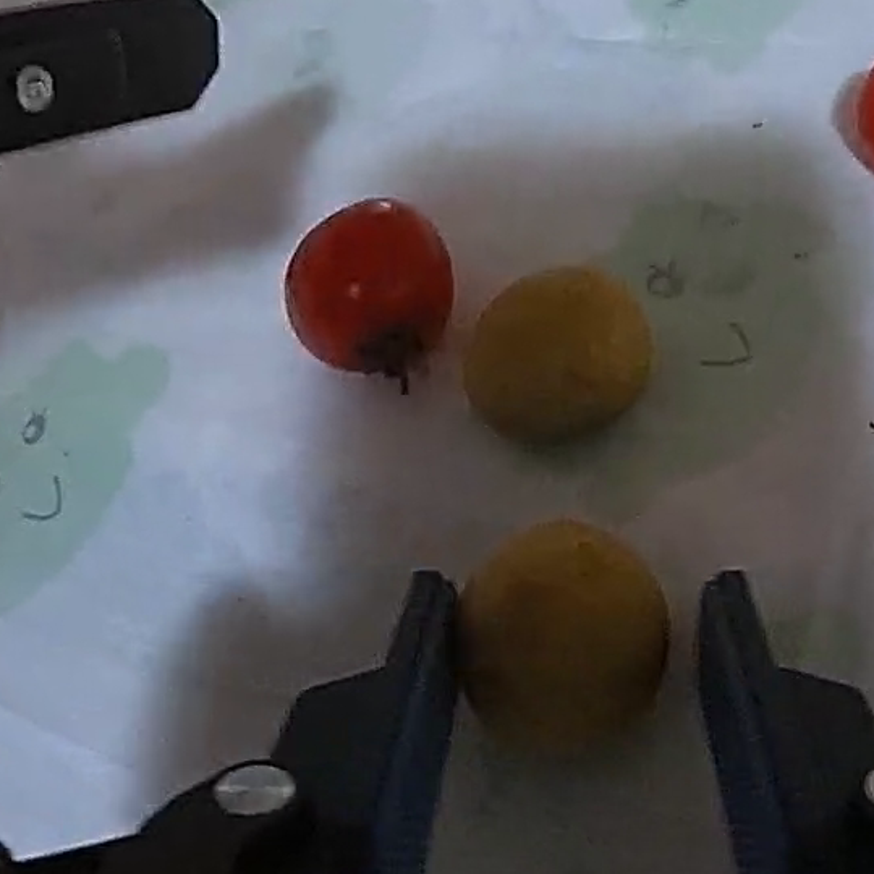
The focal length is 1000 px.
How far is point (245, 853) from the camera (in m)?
0.070
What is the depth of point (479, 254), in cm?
18.2
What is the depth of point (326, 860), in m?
0.073
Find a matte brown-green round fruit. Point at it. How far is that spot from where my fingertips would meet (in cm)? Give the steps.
Where the fingertips would meet: at (578, 630), depth ≈ 12.9 cm
Matte brown-green round fruit: at (559, 620), depth ≈ 11.3 cm
Ahead = object depth − fingertip depth = 11.3 − 12.9 = -1.6 cm
Right of the fingertips ≈ -0.2 cm
Down from the fingertips ≈ -0.6 cm
Distance = √(ahead² + right² + down²) = √((-1.6)² + (-0.2)² + (-0.6)²) = 1.7 cm
